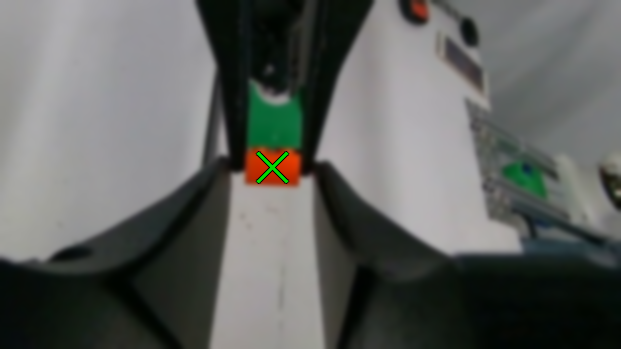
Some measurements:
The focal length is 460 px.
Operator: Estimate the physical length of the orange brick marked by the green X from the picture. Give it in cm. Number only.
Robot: 1.6
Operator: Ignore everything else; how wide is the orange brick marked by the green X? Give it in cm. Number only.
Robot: 1.0
